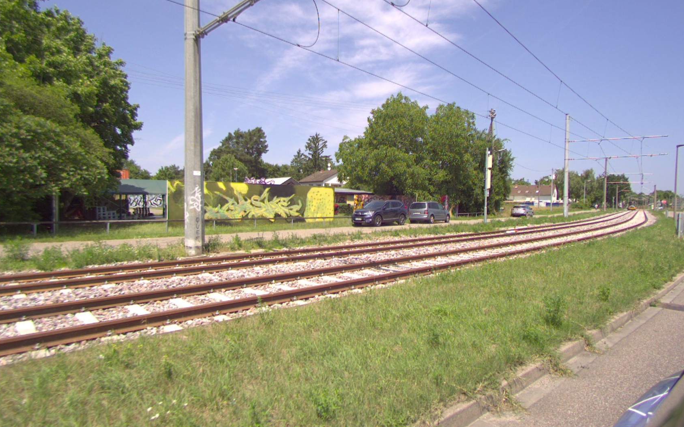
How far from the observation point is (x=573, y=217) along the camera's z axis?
3891 cm

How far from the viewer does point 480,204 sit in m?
46.6

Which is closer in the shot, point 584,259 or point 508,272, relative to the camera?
point 508,272

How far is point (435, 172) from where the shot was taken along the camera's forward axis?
43822 mm

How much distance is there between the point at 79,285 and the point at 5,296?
3.44 feet

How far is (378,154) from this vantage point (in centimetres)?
4160

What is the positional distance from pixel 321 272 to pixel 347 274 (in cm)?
61

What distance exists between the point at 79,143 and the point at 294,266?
13048 millimetres

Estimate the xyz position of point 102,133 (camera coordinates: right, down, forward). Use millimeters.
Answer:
(-16815, -5445, 27292)

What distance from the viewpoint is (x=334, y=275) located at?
8.71 m

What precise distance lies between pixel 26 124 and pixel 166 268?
9887mm

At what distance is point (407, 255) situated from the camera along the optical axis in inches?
451

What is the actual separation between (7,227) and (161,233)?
620 cm

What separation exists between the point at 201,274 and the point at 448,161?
4021cm

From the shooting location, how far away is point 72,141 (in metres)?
16.3

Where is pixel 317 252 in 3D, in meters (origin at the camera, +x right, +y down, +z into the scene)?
(-0.77, 1.19, 12.78)

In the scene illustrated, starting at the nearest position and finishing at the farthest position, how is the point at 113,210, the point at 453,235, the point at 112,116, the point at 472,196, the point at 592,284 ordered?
the point at 592,284, the point at 453,235, the point at 112,116, the point at 113,210, the point at 472,196

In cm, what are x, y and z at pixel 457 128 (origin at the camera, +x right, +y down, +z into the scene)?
(1176, -839, 4177)

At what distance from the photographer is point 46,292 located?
259 inches

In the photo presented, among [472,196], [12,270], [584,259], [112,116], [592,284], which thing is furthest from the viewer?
[472,196]

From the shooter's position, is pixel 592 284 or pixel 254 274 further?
pixel 254 274

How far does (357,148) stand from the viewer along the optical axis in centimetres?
4774

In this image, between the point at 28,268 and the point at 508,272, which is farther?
the point at 28,268
